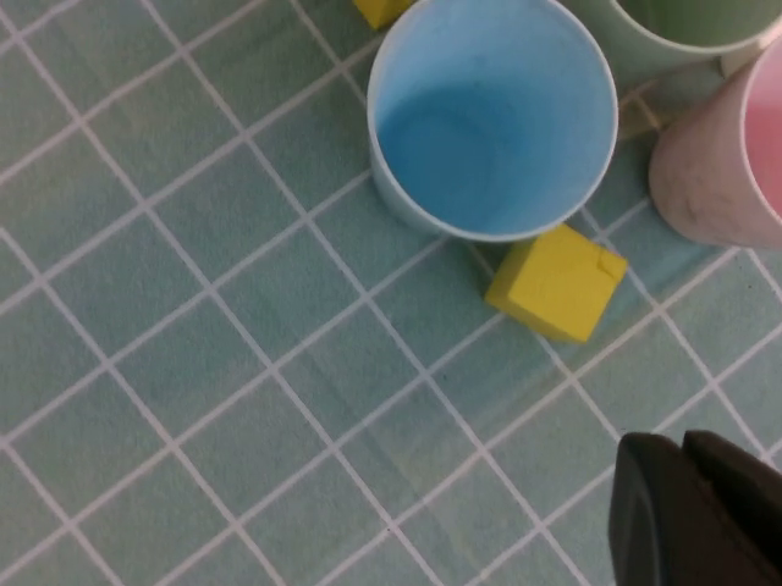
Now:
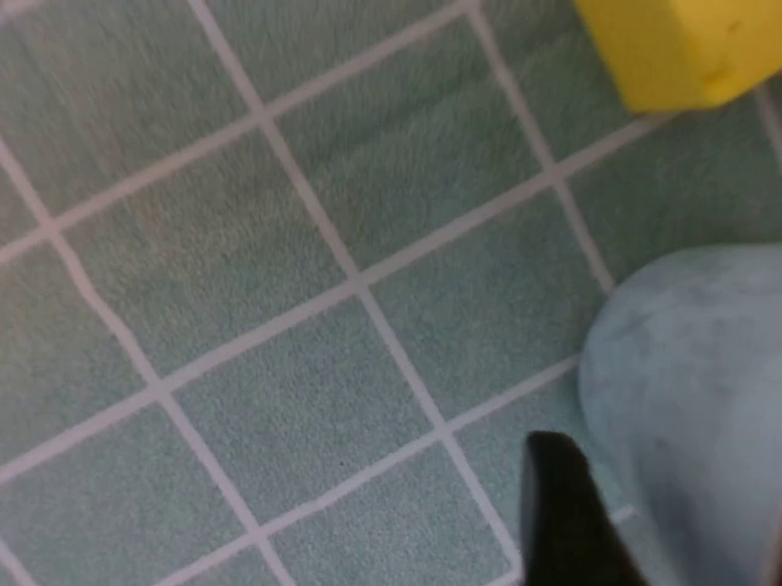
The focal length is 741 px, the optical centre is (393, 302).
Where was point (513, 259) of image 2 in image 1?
[328, 114]
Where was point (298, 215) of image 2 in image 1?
[206, 103]
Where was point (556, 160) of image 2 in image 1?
[341, 60]
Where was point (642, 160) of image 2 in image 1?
hidden
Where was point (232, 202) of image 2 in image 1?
[170, 100]
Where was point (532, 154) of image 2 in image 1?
[328, 58]
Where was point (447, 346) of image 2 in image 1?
[299, 165]
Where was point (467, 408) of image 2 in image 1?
[316, 199]
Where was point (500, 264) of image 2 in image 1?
[321, 117]
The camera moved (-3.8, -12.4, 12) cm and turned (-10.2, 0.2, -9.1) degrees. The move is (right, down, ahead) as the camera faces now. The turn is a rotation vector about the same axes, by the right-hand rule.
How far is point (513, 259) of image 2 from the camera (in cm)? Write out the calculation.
Same point in image 1: (328, 114)
Lens distortion: small
Without the rotation = (328, 114) rotated by (10.2, -0.2, 9.1) degrees = (365, -43)
Shift in y = -43 − 259 = -302 px
Pixels from centre = -43 − 302 = -345 px
Depth = (focal length × move down − pixels from centre × move ahead) / shift = (741 × (-12.4) − (-345) × 12) / (-302) = (-9188.4 − (-4140)) / (-302) = -5048.4 / (-302) = 16.7 cm
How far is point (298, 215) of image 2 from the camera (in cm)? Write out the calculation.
Same point in image 1: (206, 103)
Lens distortion: small
Without the rotation = (206, 103) rotated by (10.2, -0.2, 9.1) degrees = (237, -77)
Shift in y = -77 − 215 = -292 px
Pixels from centre = -77 − 302 = -379 px
Depth = (focal length × move down − pixels from centre × move ahead) / shift = (741 × (-12.4) − (-379) × 12) / (-292) = (-9188.4 − (-4548)) / (-292) = -4640.4 / (-292) = 15.9 cm
